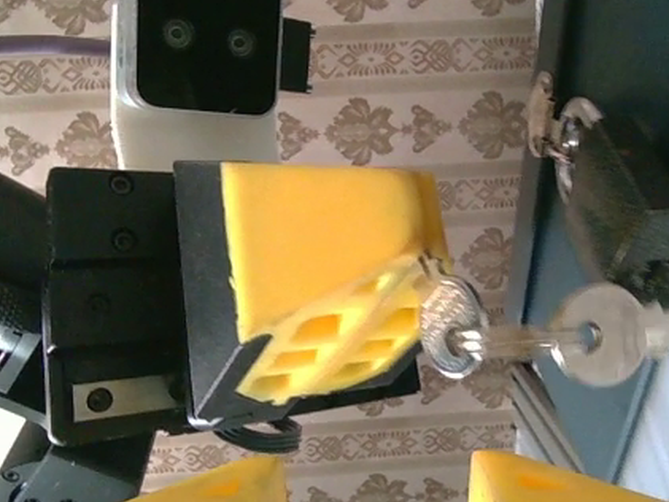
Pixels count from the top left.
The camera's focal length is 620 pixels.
farther of the spot at pixel (350, 113) and the spot at pixel (626, 434) ... The spot at pixel (350, 113).
the spot at pixel (81, 335) depth ... 6 inches.
nearer to lens (the spot at pixel (366, 366) / the spot at pixel (332, 326)) ... The spot at pixel (332, 326).
depth offset the spot at pixel (466, 84) relative to the spot at pixel (385, 324) ... 20 inches.
straight-line distance the spot at pixel (332, 326) to the spot at pixel (81, 335) ... 3 inches.
